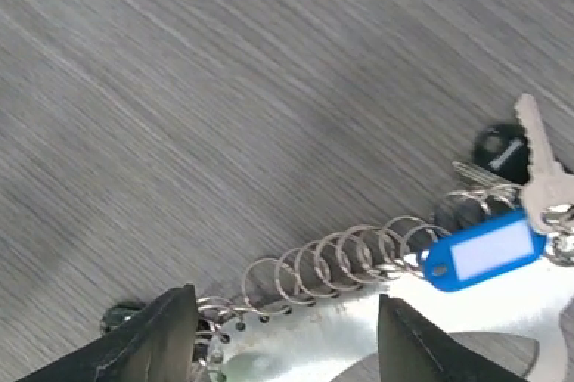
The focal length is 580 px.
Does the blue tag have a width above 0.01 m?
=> yes
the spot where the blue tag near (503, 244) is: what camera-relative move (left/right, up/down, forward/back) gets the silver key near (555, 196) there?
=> left: 0.018 m, down: 0.017 m and forward: 0.002 m
